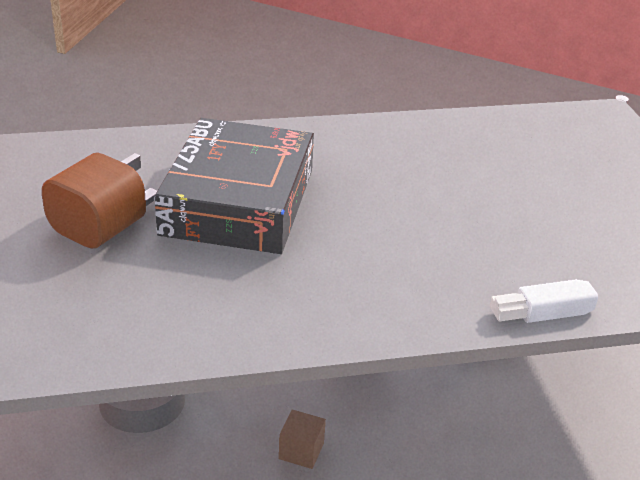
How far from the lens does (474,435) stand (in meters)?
0.588

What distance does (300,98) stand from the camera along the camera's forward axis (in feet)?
11.077

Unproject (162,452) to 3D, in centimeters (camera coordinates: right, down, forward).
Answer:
(-9.3, 12.6, 56.6)

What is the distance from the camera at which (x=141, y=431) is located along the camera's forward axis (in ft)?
1.891

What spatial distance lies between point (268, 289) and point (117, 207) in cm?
9.0

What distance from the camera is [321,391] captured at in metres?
0.612

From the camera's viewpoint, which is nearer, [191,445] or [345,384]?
[191,445]

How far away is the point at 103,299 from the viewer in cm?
47.4

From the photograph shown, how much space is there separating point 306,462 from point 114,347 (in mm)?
164

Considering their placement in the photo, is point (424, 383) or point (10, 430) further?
point (424, 383)

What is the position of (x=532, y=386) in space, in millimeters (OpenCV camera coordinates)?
(139, 96, 625)

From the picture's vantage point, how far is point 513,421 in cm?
59.9

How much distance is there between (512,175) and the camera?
58.5 centimetres

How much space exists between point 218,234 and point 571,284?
18.5 cm

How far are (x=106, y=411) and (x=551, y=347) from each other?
27.0 cm

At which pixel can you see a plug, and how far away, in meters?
(546, 301), 0.469 meters

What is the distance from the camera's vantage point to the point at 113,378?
1.413ft

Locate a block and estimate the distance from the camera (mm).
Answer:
(301, 439), 551 mm
